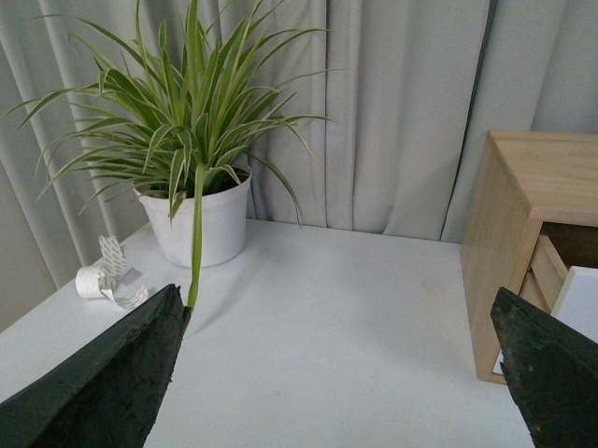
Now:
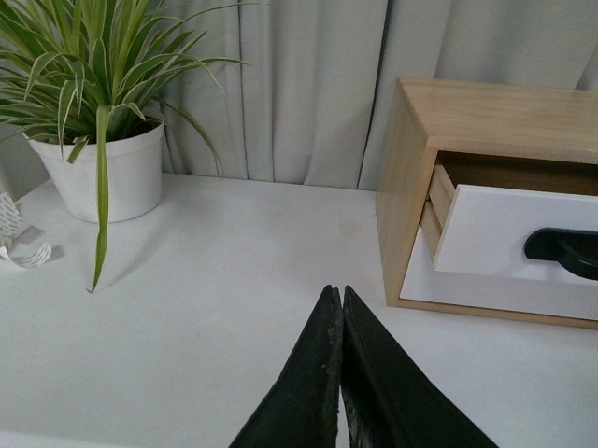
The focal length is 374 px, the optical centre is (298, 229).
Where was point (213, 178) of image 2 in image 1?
[293, 225]
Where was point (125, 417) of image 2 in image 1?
out of view
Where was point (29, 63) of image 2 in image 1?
[145, 131]
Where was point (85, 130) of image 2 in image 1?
[184, 184]
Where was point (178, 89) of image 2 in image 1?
[266, 143]
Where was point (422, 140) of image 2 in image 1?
[524, 209]
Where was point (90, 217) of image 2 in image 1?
[181, 261]
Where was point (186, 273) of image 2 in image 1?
[267, 325]
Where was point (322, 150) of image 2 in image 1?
[404, 201]
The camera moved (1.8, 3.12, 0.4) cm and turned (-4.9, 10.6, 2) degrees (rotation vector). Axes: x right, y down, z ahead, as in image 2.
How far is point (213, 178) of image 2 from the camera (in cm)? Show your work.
In image 1: (293, 225)
Lens distortion: small
With the camera's turn undone = (293, 225) rotated by (4.9, -10.6, -2) degrees = (222, 194)
Parallax in y = 194 - 178 = 16 px
Pixels from centre = 194 - 229 = -35 px
Depth = (focal length · move down - pixels from centre · move ahead) / parallax = (374 · 3.12 - (-35) · 0.4) / 16 = (1166.88 - (-14)) / 16 = 1180.88 / 16 = 73.8 cm
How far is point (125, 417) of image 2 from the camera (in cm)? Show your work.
In image 1: out of view, so can't triangulate
Depth by eye ≈ 33.5 cm
